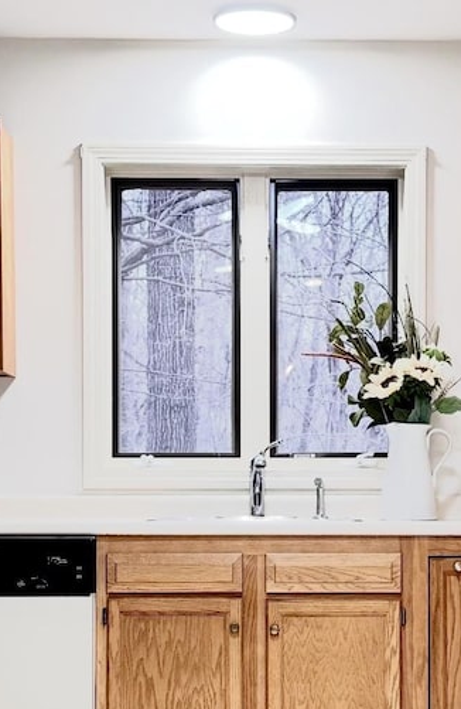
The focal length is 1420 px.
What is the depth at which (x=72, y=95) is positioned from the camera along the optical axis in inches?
187

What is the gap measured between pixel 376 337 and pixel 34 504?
49.9 inches

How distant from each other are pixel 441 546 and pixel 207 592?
27.5 inches

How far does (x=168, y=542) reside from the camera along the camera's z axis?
4180mm

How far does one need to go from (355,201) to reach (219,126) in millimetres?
542

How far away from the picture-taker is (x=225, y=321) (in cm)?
486

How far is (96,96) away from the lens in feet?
15.6

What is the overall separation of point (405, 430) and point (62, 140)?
1.49m

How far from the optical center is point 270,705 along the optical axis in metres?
4.16

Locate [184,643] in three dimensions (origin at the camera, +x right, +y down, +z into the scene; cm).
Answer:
(-13, 84, 417)

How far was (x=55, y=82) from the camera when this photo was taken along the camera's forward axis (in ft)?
15.6

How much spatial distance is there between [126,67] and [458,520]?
1.86 m

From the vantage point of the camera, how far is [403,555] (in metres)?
4.18

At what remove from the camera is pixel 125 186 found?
4.85 m

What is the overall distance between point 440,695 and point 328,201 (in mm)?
1697

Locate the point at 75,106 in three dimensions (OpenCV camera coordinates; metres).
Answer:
(-0.52, -0.83, 4.74)

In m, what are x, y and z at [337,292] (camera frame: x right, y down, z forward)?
(0.37, -0.21, 4.88)

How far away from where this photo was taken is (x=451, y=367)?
4.75 meters
